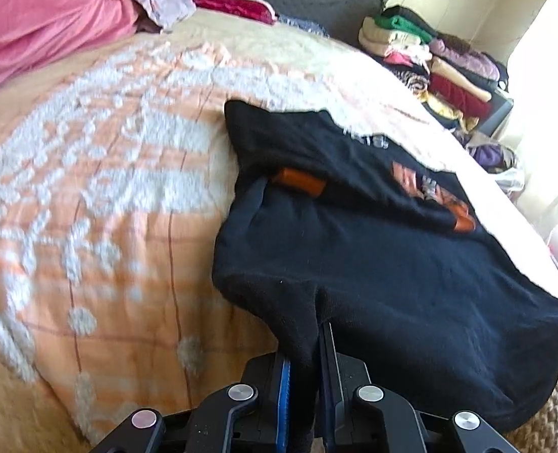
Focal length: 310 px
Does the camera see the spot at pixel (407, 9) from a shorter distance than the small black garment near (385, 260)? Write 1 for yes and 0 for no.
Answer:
0
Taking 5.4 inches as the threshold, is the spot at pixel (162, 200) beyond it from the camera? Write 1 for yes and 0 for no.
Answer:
1
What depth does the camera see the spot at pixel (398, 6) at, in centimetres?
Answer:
147.4 centimetres
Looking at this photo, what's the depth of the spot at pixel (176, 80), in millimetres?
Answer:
439 millimetres
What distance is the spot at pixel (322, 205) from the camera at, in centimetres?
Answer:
29.3 centimetres
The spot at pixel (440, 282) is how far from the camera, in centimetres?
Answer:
27.0 centimetres
